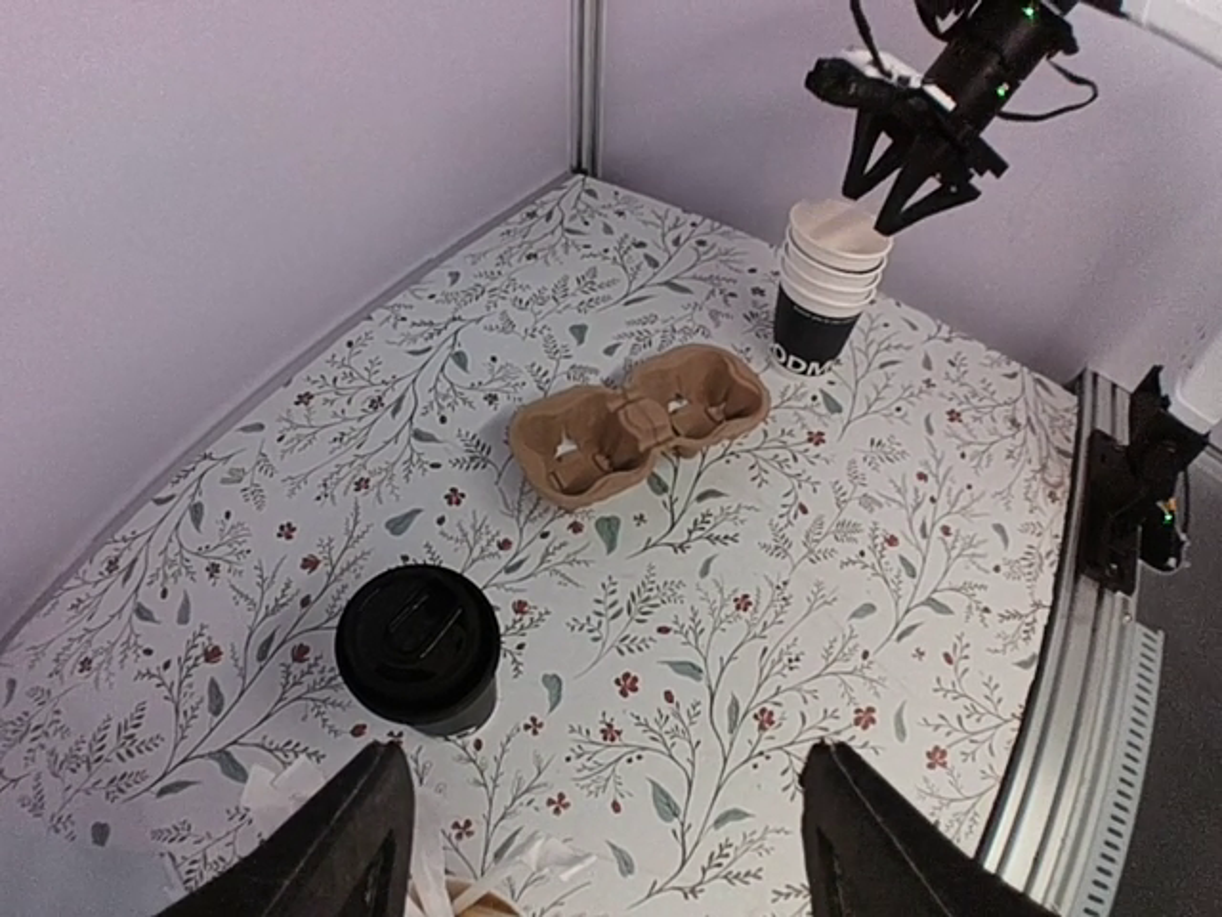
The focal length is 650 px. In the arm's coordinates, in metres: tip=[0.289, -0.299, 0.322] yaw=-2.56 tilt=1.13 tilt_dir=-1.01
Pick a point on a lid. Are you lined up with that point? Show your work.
Lid: at (417, 635)
Spot straight below the gripper: (581, 865)
Error right in the picture ≈ -0.087 m
Error up in the picture ≈ 0.105 m
Picture right, in the arm's axes = (cos(yaw), sin(yaw)) = (cos(-2.56), sin(-2.56)) = (-0.836, -0.549)
Picture up, in the arm's axes = (-sin(yaw), cos(yaw)) = (0.549, -0.836)
Move = error right * picture right + error up * picture up = -0.087 * (-0.836, -0.549) + 0.105 * (0.549, -0.836) = (0.130, -0.040) m
Goal = tip + move = (0.289, -0.299) + (0.130, -0.040) = (0.419, -0.339) m
Distance to move = sqrt(0.130^2 + (-0.040)^2) = 0.136 m
Lined up (within 0.02 m)? 0.136 >= 0.02, so no
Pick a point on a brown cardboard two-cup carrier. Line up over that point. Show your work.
Brown cardboard two-cup carrier: at (592, 440)
Spot straight below the gripper: (581, 865)
Error right in the picture ≈ 0.003 m
Error up in the picture ≈ 0.326 m
Picture right, in the arm's axes = (cos(yaw), sin(yaw)) = (cos(-2.56), sin(-2.56)) = (-0.836, -0.549)
Picture up, in the arm's axes = (-sin(yaw), cos(yaw)) = (0.549, -0.836)
Move = error right * picture right + error up * picture up = 0.003 * (-0.836, -0.549) + 0.326 * (0.549, -0.836) = (0.176, -0.274) m
Goal = tip + move = (0.289, -0.299) + (0.176, -0.274) = (0.465, -0.573) m
Distance to move = sqrt(0.176^2 + (-0.274)^2) = 0.326 m
Already lined up (within 0.02 m)? 0.326 >= 0.02, so no
